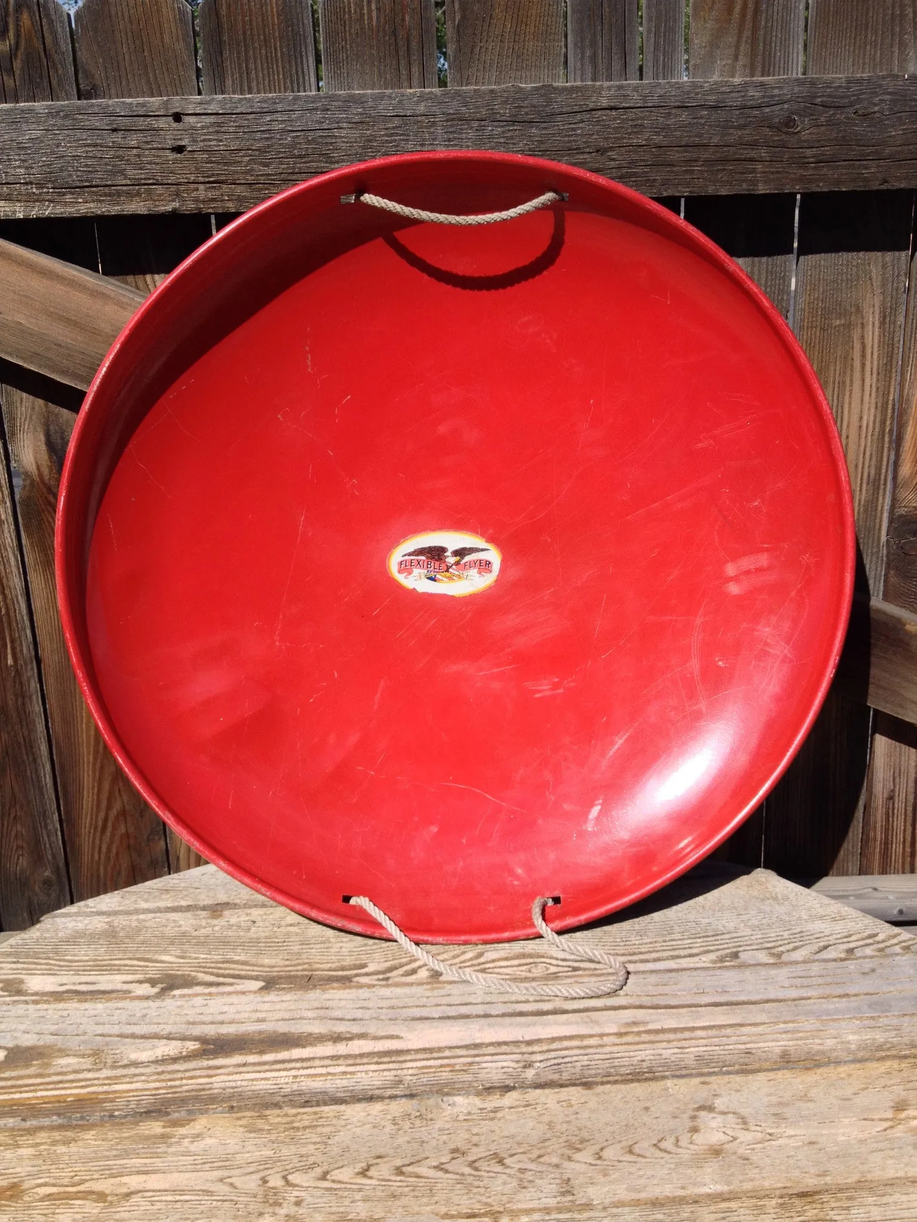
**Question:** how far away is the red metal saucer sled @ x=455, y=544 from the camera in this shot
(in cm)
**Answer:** 92.6 centimetres

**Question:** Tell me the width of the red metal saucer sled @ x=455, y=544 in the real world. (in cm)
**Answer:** 64.2 centimetres

